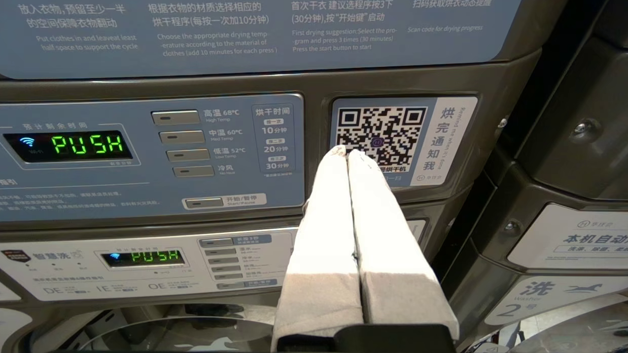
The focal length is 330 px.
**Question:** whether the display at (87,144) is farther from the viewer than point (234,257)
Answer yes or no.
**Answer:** No.

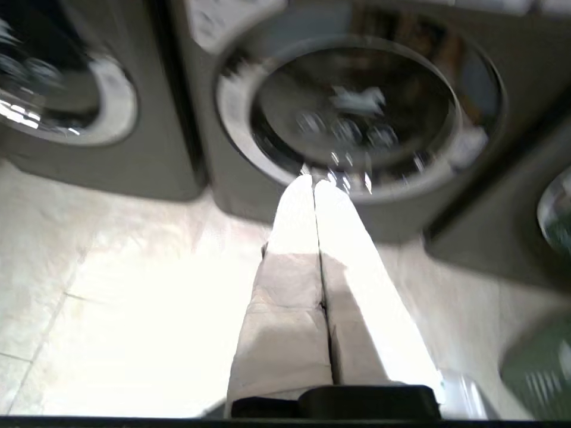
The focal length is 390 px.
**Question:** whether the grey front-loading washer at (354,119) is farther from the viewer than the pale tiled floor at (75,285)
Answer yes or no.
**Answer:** No.

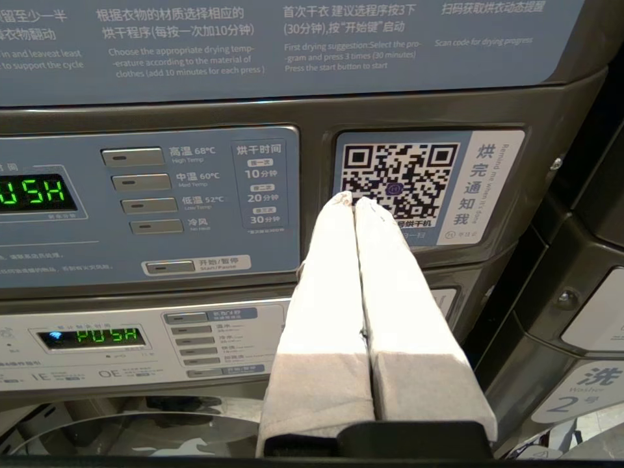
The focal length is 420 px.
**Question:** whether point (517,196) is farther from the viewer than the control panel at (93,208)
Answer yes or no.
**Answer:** Yes.

